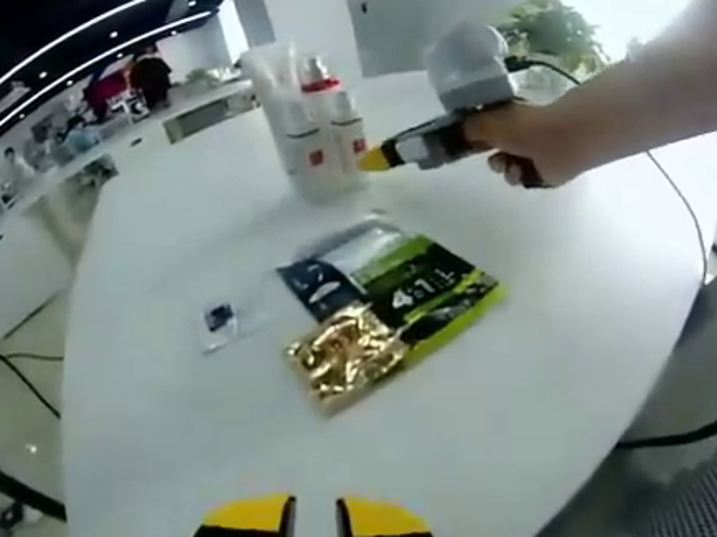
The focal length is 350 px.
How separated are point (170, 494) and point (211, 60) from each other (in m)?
5.464

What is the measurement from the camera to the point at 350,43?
2.431 metres

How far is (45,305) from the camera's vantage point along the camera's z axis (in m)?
1.835

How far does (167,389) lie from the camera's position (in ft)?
0.686

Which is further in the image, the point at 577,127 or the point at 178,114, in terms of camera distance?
the point at 178,114

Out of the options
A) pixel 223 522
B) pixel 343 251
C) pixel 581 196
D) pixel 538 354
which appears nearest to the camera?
pixel 223 522

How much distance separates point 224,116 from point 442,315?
3.183 meters

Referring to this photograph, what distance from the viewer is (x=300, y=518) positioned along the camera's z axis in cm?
13.6

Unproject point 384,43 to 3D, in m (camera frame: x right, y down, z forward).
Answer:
(0.305, -2.139, 2.788)

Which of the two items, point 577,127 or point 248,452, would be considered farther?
point 577,127

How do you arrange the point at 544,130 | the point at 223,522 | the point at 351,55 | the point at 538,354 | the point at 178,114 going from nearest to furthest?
1. the point at 223,522
2. the point at 538,354
3. the point at 544,130
4. the point at 178,114
5. the point at 351,55

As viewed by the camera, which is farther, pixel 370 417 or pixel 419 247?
pixel 419 247

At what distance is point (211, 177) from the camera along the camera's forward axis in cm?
54.1

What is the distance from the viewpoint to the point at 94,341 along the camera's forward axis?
265 mm

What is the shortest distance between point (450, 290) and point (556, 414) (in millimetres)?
110

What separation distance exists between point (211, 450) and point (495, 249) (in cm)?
25.7

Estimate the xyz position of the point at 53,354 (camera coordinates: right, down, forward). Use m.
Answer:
(-1.729, 0.401, 1.380)

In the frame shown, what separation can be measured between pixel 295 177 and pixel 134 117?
12.681ft

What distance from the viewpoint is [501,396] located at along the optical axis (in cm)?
17.5

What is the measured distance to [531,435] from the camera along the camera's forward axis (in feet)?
0.504

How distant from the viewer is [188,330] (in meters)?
0.254

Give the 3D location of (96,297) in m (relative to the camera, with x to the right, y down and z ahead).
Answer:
(-0.308, 0.020, 0.328)

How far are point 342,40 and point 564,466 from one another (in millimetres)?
2990
